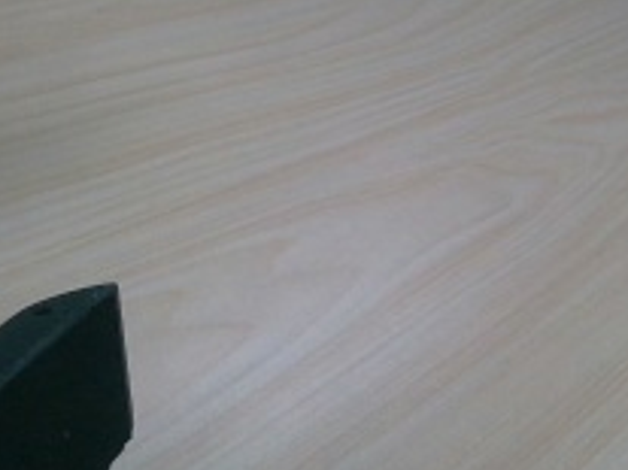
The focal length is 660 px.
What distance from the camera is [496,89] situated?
30.5 cm

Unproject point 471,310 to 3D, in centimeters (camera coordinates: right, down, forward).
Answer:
(5.0, 2.4, 20.5)

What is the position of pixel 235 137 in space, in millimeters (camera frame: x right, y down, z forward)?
(-29, -37, 256)

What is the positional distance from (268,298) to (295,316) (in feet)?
0.035

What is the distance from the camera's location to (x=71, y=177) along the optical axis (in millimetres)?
231

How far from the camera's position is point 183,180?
23.6cm

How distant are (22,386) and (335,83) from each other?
0.241 m

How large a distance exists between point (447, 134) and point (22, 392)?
0.753 feet

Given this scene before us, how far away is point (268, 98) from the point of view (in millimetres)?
278

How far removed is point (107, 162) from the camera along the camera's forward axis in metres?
0.239

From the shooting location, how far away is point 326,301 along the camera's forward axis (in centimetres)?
20.2

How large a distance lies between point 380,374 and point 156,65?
0.564 ft

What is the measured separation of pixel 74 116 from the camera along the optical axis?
255mm

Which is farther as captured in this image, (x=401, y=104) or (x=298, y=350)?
(x=401, y=104)

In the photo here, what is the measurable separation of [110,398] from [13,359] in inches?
0.76

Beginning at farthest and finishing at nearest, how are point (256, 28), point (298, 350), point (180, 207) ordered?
point (256, 28) → point (180, 207) → point (298, 350)

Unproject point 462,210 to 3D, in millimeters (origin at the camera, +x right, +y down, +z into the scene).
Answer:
(55, -9, 240)

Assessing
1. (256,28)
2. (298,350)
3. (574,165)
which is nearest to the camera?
(298,350)

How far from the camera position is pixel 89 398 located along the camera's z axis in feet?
0.272

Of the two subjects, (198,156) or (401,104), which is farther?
(401,104)

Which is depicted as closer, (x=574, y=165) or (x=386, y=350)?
(x=386, y=350)

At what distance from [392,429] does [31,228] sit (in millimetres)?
126

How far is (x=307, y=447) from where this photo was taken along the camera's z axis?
6.57 inches
